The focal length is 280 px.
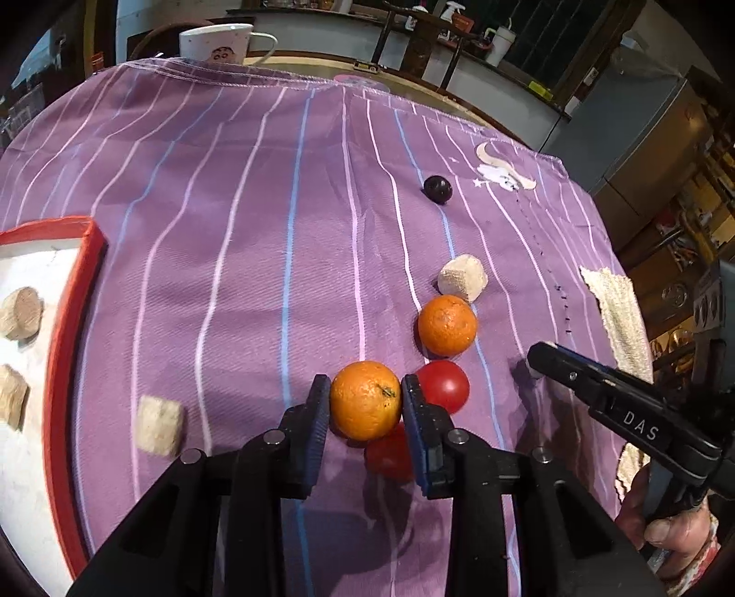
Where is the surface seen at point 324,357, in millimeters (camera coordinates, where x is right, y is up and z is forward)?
(-22, -25, 147)

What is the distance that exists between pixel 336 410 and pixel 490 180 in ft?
1.005

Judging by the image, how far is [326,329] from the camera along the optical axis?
0.155 meters

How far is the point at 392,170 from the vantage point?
245 millimetres

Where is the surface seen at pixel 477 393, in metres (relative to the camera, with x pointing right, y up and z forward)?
(0.071, -0.054, 0.165)

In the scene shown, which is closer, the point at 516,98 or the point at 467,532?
the point at 467,532

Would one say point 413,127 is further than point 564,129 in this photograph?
No

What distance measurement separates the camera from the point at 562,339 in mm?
211

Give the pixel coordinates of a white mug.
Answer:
[215,41]

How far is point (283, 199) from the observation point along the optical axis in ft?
0.619

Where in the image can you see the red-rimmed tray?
[74,312]

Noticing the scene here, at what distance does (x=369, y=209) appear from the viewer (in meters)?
0.200

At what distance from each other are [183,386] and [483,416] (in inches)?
6.80

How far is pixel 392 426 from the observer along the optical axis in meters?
0.114

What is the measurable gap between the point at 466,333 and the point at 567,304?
0.167 m

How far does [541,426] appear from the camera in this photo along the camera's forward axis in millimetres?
164

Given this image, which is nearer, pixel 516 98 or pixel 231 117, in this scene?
pixel 231 117

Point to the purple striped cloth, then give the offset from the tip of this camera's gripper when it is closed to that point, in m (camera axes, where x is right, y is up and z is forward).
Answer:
[229, 206], offset (-0.095, 0.106, 0.041)

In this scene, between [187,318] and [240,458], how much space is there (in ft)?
0.325

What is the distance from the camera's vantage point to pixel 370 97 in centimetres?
32.4

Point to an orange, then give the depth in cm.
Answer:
(364, 399), 11.1 cm
